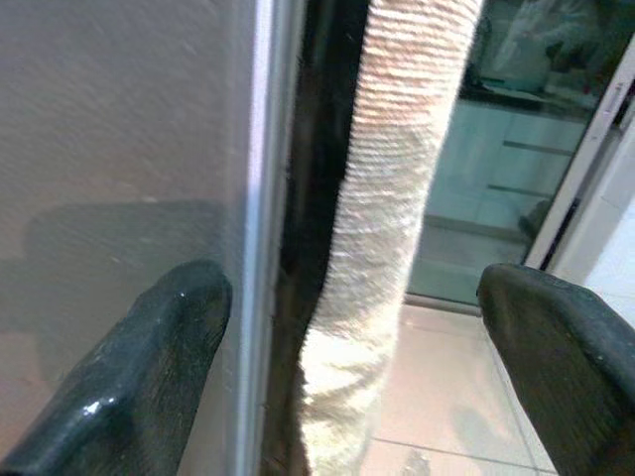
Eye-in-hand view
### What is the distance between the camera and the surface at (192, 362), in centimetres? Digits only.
7.8

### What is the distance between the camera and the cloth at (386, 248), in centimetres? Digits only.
10.2

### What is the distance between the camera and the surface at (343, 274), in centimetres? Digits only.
10.1

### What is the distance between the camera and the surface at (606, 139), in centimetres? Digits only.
112.0

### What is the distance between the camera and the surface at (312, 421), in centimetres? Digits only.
12.1

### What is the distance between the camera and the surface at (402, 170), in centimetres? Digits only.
9.2

